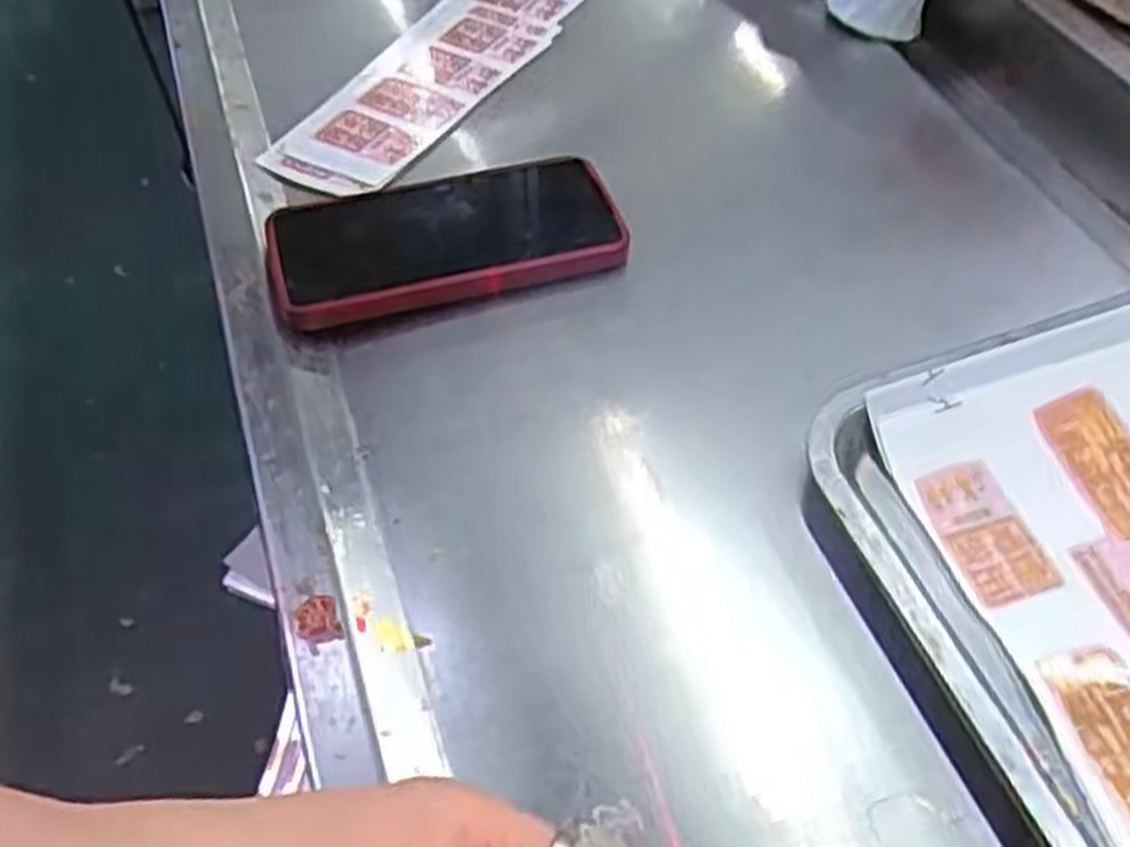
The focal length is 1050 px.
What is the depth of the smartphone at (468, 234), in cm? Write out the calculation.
Opposite edges: (268, 279), (619, 209)
Real span parallel to the image plane ≈ 17.4 cm
Span in pixels = √((619 - 268)² + (279 - 209)²) = 358 px
Distance = focal length · real span / span in pixels = 1050 · 17.4 / 358 = 51.0 cm
